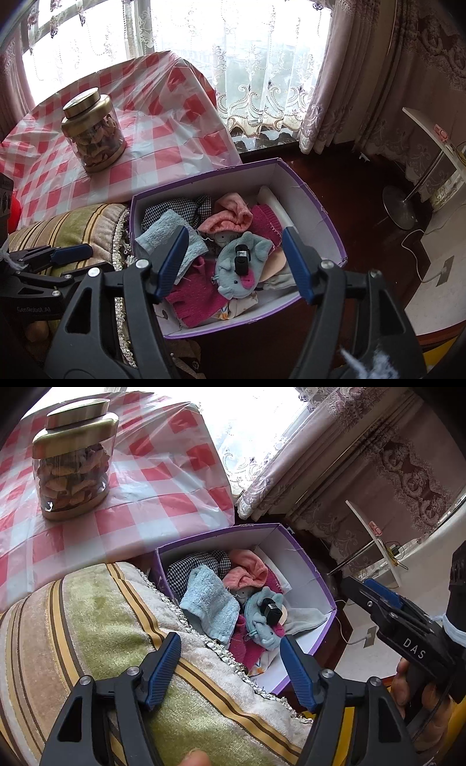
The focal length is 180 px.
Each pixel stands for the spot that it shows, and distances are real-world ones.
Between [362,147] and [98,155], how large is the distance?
1.788 meters

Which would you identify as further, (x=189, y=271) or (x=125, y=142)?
(x=125, y=142)

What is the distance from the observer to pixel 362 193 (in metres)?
1.107

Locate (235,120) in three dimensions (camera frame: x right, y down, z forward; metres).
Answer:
(0.003, -0.393, 1.104)

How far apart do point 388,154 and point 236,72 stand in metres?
1.460

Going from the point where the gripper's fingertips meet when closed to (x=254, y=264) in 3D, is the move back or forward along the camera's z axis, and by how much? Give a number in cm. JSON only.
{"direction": "forward", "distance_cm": 14.2}

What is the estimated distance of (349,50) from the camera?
23.64 inches

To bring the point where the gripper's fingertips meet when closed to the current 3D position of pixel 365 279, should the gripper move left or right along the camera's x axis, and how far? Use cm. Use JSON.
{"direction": "right", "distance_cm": 6.4}

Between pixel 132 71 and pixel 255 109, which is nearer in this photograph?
pixel 132 71

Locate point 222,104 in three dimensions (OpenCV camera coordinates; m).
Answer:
(-0.075, -0.431, 0.944)

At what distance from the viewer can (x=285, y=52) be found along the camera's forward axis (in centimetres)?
81.0

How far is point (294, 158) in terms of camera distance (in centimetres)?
128.7

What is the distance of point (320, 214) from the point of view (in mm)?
289

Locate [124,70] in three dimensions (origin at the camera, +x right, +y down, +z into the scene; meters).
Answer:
(-0.463, -0.463, 0.534)

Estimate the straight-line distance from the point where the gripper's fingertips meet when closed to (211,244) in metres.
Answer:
0.220

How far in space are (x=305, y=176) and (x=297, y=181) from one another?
92.9 cm

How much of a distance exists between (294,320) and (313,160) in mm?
1096

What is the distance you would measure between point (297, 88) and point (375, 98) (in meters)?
0.682

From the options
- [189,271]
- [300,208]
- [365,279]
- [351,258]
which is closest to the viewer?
[365,279]

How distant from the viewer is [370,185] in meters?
1.152

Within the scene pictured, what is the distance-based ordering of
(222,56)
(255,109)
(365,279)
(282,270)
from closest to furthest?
(365,279) < (282,270) < (222,56) < (255,109)

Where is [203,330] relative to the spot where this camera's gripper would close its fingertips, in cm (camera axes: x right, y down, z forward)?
(-4.4, 16.3, 4.8)

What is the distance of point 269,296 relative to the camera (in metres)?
0.280

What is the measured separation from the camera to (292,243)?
97 mm

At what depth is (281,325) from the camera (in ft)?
1.881

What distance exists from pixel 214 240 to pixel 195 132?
0.239 meters

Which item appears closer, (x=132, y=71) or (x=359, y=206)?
(x=132, y=71)
